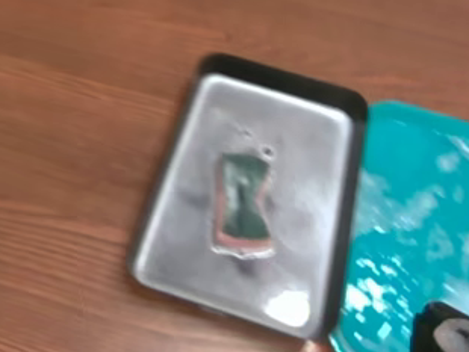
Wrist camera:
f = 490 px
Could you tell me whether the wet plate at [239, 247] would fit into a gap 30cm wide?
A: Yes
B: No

A: Yes

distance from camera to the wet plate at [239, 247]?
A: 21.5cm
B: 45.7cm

B: 45.7cm

